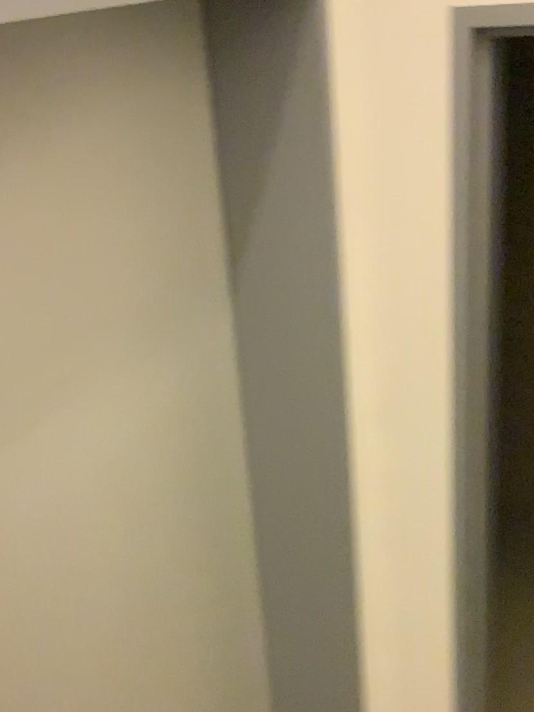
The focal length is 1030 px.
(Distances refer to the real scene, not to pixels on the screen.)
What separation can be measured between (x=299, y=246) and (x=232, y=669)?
2.63 ft

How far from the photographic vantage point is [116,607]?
1.52 m

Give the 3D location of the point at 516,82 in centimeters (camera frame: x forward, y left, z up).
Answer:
(354, -85, 93)

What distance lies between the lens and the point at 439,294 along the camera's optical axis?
5.84ft

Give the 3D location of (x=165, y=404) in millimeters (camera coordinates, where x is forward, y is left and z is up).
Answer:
(1598, 157, -76)

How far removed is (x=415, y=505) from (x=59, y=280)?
899 millimetres

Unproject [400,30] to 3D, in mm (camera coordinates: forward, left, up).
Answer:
(1638, -209, 506)

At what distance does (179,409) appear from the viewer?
64.8 inches

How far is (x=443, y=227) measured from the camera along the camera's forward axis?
1.72 meters

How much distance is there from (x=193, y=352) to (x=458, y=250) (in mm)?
471

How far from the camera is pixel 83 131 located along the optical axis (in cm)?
136

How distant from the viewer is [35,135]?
1.28m

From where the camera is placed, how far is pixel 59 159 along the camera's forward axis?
4.35 ft

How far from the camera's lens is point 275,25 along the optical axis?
5.19 feet

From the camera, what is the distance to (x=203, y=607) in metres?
1.79
